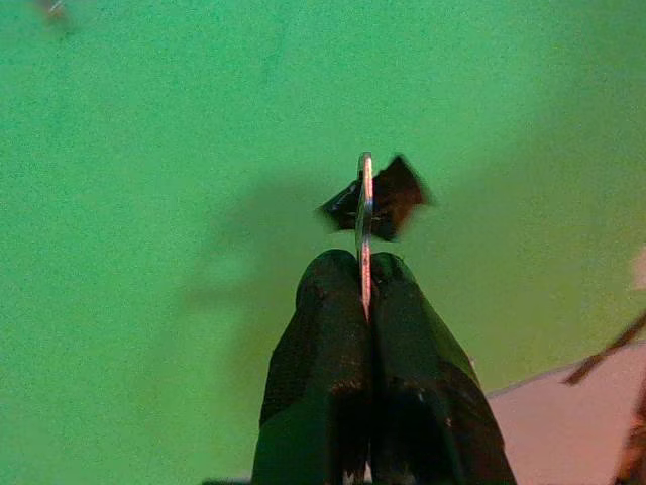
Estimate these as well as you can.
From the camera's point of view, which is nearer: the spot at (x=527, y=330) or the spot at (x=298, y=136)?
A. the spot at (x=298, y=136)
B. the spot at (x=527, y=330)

A.

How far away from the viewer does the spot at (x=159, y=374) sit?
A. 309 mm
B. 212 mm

B.

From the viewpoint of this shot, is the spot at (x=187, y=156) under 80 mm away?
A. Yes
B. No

B.

